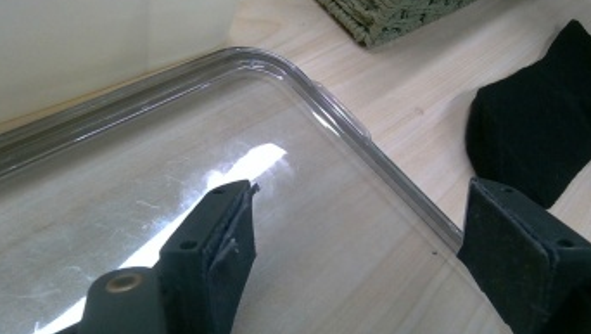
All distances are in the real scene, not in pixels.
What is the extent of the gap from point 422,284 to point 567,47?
285mm

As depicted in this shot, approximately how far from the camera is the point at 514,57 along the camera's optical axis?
0.283m

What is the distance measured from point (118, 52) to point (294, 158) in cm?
7.9

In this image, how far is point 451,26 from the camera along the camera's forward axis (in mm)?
275

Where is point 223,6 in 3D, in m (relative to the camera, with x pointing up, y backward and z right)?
(0.067, -0.160, -0.029)

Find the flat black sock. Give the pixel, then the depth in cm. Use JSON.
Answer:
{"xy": [553, 122], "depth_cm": 24.4}

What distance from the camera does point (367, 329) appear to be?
0.138 metres

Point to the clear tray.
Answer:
[406,189]

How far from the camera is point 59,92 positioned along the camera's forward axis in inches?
5.45

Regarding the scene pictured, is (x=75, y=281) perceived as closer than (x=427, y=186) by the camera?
Yes

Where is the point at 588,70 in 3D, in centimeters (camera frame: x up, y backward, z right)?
(8.3, -30.2, 24.9)

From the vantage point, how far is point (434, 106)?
0.221 meters

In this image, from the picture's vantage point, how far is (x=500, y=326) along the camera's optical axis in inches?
6.12

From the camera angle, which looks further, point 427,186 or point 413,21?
point 413,21

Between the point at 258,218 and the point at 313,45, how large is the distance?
0.369 feet

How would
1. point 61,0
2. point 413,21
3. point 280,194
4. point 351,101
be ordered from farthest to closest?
point 413,21 → point 351,101 → point 280,194 → point 61,0

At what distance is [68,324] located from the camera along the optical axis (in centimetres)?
11.3

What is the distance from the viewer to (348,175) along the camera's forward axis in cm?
17.3
